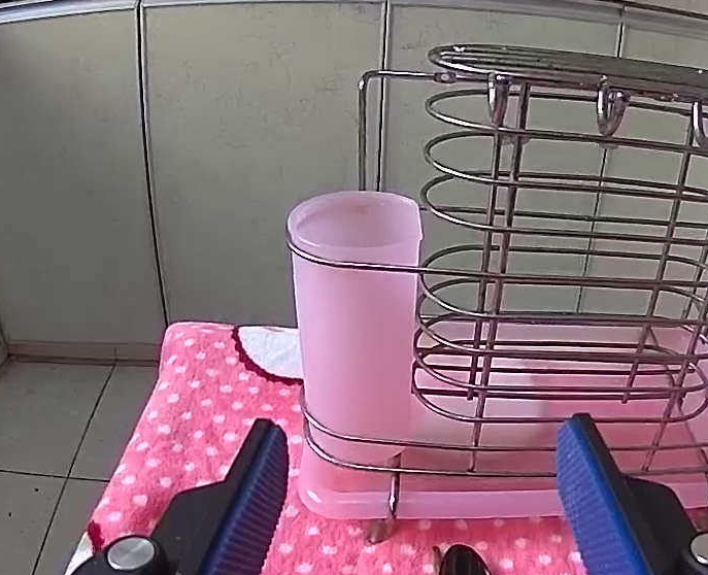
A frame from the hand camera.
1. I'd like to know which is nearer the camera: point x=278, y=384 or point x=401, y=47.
I'd say point x=278, y=384.
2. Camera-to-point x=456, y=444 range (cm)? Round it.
The camera is 33 cm from point x=456, y=444.
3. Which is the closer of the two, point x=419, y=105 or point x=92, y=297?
Point x=419, y=105 is the nearer one.
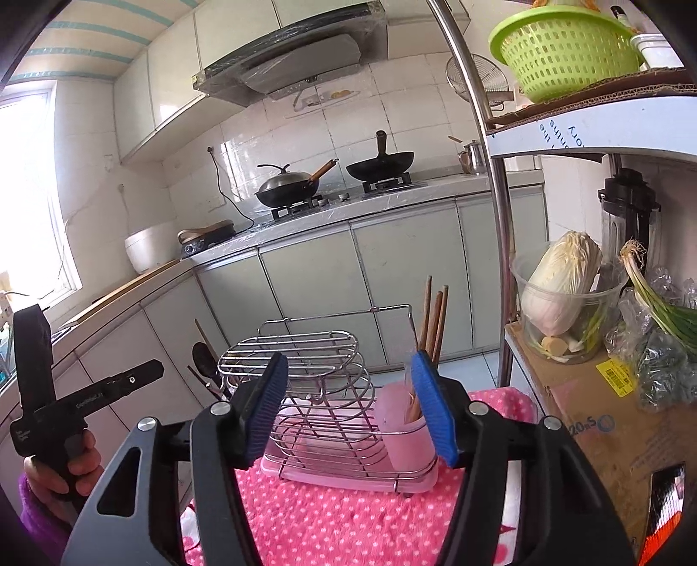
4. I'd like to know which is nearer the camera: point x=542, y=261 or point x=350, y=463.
I'd say point x=350, y=463.
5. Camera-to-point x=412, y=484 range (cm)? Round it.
The camera is 26 cm from point x=412, y=484.
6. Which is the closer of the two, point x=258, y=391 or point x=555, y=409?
Point x=258, y=391 is the nearer one.
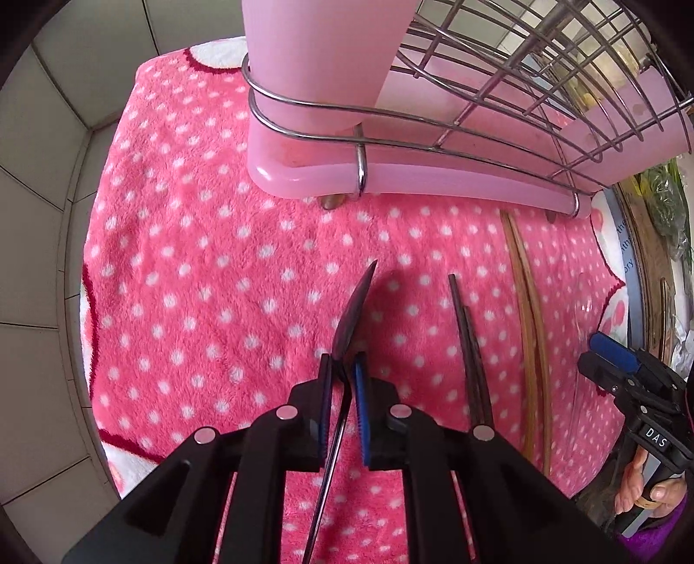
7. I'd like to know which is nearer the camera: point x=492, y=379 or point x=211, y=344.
I'd say point x=211, y=344.
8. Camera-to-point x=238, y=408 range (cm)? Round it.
The camera is 11 cm from point x=238, y=408.
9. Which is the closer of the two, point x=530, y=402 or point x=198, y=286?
Point x=198, y=286 is the nearer one.
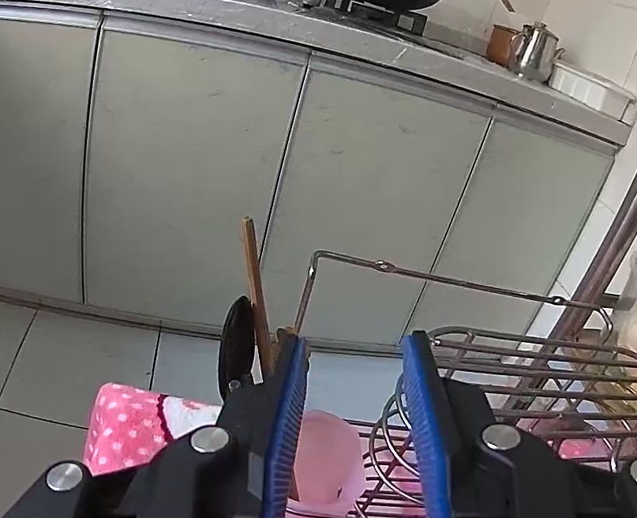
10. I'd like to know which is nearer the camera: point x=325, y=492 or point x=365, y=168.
I'd say point x=325, y=492.
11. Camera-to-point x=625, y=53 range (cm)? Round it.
The camera is 98 cm from point x=625, y=53.
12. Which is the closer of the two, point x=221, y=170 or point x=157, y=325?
Point x=221, y=170 is the nearer one.
